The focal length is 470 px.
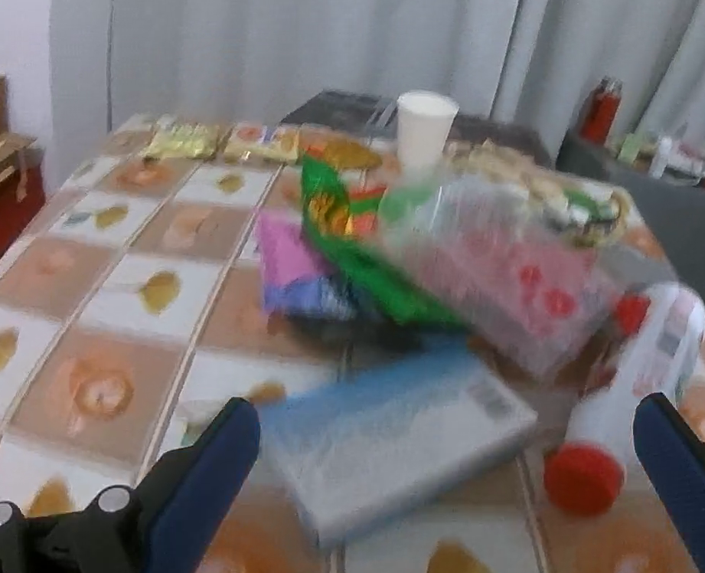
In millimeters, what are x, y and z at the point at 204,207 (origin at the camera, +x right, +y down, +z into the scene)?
(-150, -76, 451)

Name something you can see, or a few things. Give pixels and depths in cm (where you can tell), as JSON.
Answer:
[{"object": "paper cup", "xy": [425, 130], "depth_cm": 50.3}, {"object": "light blue box", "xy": [393, 444], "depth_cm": 23.6}, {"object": "table", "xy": [86, 314], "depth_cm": 32.2}, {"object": "clear red-flowered bag", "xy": [507, 276]}, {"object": "red cap", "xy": [583, 479], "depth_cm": 20.9}]

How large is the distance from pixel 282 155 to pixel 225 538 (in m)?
0.44

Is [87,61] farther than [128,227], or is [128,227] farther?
[87,61]

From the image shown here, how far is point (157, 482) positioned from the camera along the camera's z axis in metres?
0.08

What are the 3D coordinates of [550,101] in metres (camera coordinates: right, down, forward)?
(0.525, -0.510, 1.128)

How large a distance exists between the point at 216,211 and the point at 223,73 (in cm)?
97.6

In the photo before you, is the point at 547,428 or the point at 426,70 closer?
the point at 547,428

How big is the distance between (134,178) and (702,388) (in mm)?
611

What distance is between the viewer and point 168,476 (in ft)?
0.27

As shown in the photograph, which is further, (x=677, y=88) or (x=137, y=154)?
(x=677, y=88)

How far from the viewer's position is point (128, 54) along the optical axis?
1.20 metres

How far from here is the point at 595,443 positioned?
220 mm

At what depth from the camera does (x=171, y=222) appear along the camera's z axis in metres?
0.43

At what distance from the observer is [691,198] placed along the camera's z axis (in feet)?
3.29

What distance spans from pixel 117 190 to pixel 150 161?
0.249 feet

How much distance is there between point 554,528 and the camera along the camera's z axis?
224 millimetres

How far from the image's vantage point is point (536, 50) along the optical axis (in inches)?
42.91
